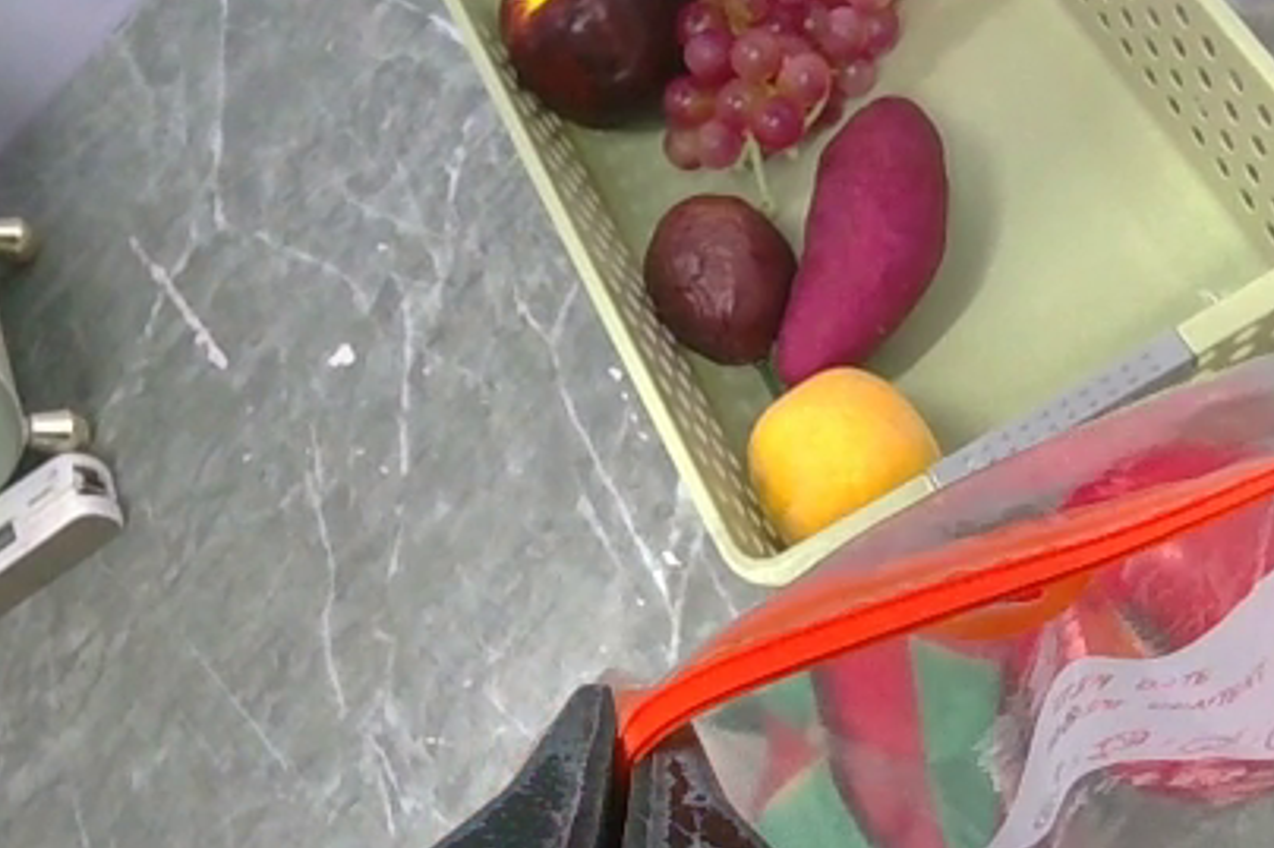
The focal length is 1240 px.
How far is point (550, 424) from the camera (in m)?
0.51
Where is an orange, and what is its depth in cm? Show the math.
Pixel: (840, 439)
Edge pixels: (759, 487), (906, 401)
Apparent size = √((906 − 759)² + (487 − 401)²) = 170 px
True size ≈ 5.6 cm
Depth = focal length × true size ÷ apparent size = 1240 × 5.6 ÷ 170 = 40.8 cm
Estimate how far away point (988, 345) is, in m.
0.45
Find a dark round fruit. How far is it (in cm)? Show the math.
Pixel: (723, 260)
Edge pixels: (690, 348), (744, 204)
Apparent size = √((744 − 690)² + (348 − 204)²) = 154 px
True size ≈ 5.5 cm
Depth = focal length × true size ÷ apparent size = 1240 × 5.5 ÷ 154 = 44.3 cm
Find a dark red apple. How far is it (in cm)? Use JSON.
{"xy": [588, 14], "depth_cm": 44.5}
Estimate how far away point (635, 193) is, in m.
0.50
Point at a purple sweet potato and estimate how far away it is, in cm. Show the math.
Pixel: (875, 228)
Edge pixels: (806, 231), (938, 263)
Apparent size = √((938 − 806)² + (263 − 231)²) = 136 px
True size ≈ 4.8 cm
Depth = focal length × true size ÷ apparent size = 1240 × 4.8 ÷ 136 = 43.8 cm
